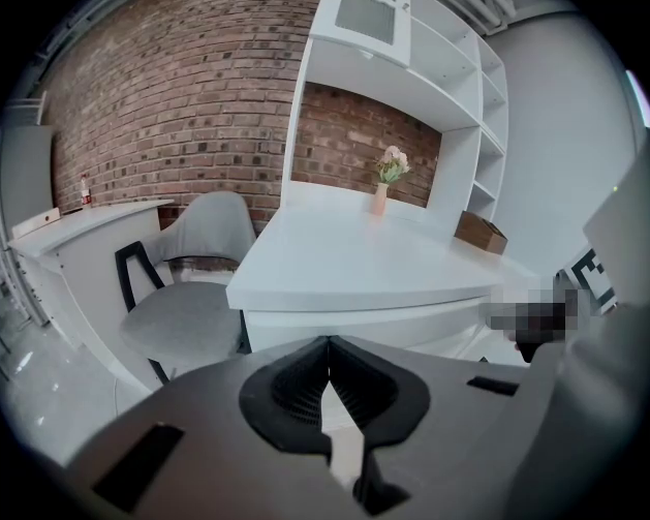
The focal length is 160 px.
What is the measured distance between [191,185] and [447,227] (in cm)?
119.4

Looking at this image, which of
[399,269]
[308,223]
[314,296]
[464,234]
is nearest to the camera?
[314,296]

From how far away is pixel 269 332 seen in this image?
0.11m

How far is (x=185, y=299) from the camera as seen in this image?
1.440 ft

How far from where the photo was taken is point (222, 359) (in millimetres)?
305

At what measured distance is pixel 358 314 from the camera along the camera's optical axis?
0.12m

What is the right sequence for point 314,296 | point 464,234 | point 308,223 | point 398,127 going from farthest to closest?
1. point 398,127
2. point 464,234
3. point 308,223
4. point 314,296

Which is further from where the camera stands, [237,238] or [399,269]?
[237,238]

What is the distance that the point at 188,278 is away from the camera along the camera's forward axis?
681mm

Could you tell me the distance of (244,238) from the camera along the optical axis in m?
0.53

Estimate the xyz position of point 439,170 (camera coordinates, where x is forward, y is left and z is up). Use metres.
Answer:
(0.623, -0.583, 0.458)

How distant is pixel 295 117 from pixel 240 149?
0.40 meters

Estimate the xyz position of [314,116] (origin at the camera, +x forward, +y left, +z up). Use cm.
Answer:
(52.9, 4.4, 61.8)

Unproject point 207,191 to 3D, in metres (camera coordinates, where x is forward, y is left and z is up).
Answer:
(0.582, 0.539, 0.312)

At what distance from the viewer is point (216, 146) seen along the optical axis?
1.662 ft

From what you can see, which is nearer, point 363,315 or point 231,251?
point 363,315

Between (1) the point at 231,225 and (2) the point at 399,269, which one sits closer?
(2) the point at 399,269

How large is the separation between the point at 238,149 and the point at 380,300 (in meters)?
0.78

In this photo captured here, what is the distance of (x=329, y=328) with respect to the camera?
0.11 m

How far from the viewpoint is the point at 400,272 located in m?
0.14

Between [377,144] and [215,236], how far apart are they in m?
0.84

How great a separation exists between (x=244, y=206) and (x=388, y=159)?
1.998 ft

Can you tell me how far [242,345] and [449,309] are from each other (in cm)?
47.3
